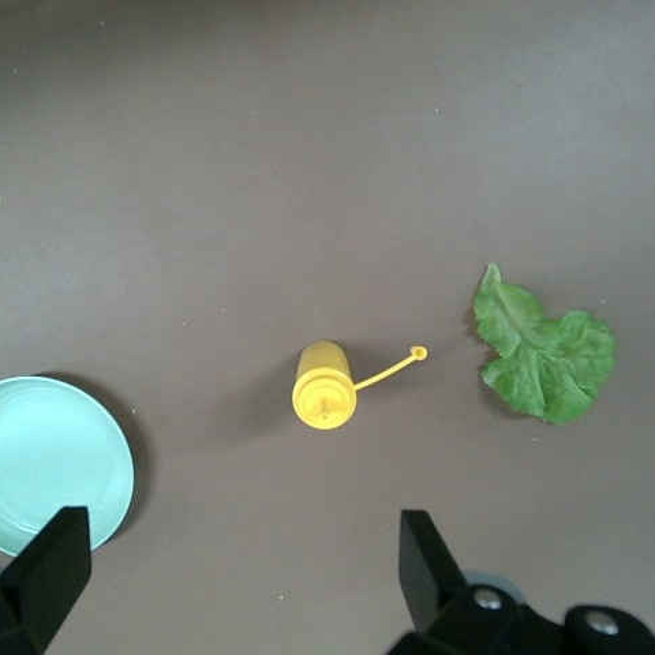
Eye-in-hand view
If the gripper moved a little to the left in this view, would it get closer to the leaf?
=> No.
Would it be false to say the yellow squeeze bottle @ <325, 389> is to the right of the leaf from the camera's view?
=> Yes.
